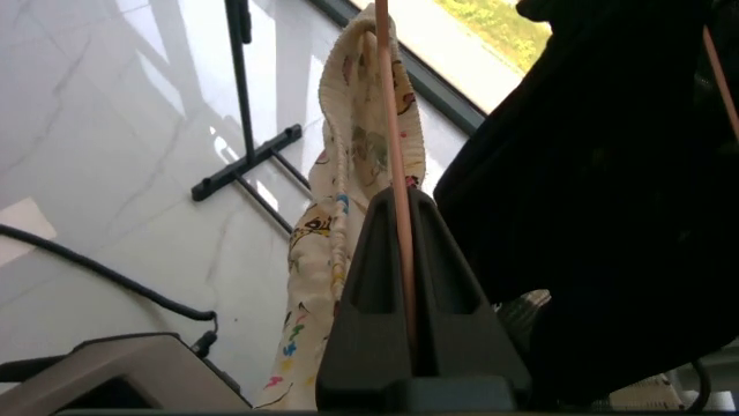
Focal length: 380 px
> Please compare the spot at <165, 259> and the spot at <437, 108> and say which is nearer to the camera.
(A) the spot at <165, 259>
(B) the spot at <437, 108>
(A)
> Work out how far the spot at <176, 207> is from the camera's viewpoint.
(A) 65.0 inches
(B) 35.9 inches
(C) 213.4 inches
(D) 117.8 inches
(B)
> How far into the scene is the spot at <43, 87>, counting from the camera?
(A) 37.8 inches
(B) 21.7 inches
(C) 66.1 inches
(A)
